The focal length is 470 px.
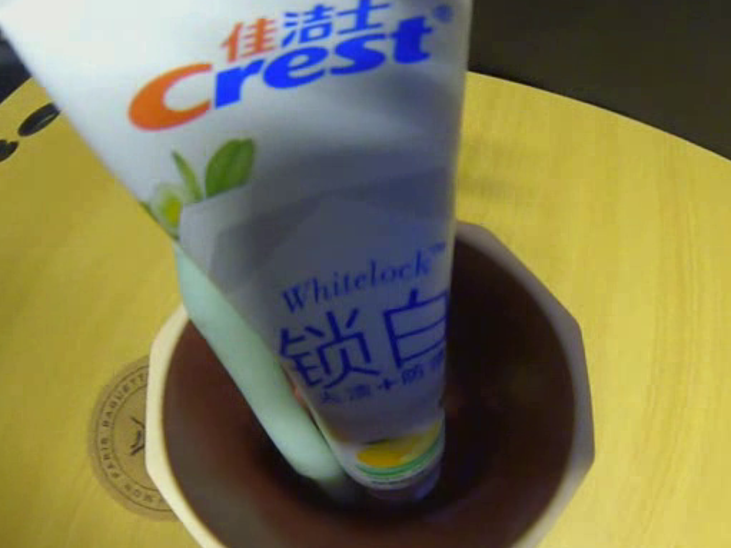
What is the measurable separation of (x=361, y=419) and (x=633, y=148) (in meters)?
0.33

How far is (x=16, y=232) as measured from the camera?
286mm

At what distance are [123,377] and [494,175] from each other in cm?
25.9

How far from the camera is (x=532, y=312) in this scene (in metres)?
0.08

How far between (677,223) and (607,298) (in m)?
0.10

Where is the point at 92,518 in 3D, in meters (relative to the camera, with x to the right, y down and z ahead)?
(-0.145, 0.141, 0.177)

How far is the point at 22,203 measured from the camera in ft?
0.99

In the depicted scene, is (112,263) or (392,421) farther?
(112,263)

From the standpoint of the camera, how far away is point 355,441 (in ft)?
0.26

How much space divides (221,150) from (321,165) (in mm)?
11

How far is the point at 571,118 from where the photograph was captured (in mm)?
311

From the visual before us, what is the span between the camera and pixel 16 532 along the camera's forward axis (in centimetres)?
16.7

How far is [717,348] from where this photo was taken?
20.8 centimetres

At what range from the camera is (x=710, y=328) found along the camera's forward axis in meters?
0.21

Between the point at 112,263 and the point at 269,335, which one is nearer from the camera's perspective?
the point at 269,335

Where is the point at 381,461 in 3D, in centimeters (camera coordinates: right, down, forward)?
(0.3, 4.3, 8.6)

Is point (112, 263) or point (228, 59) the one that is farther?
point (112, 263)
